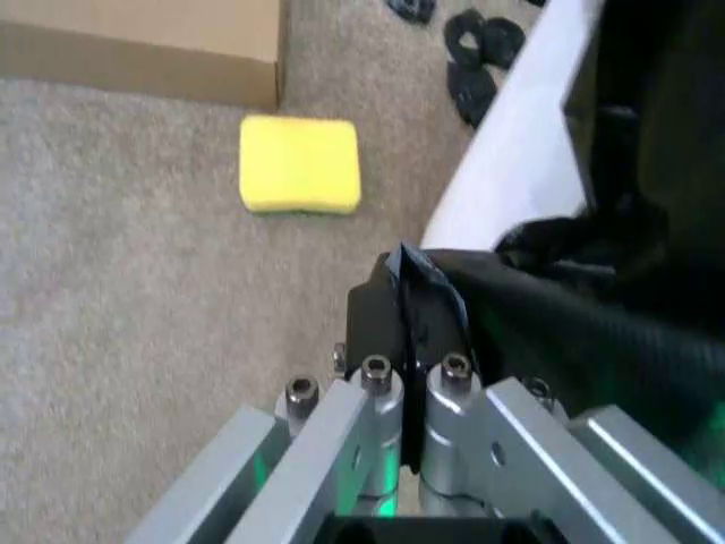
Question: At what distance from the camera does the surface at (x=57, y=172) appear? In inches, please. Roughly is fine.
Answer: Approx. 13 in.

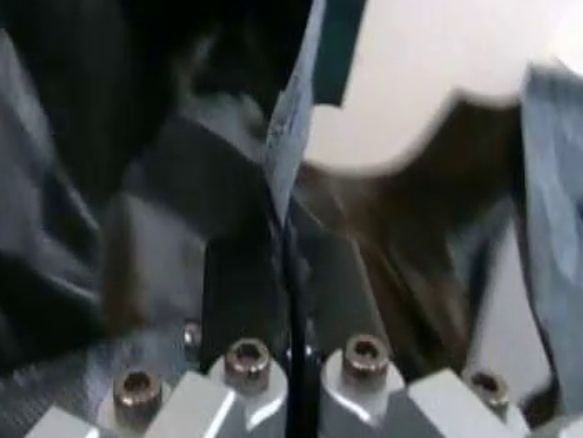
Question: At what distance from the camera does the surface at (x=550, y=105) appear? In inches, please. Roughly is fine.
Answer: Approx. 8 in.

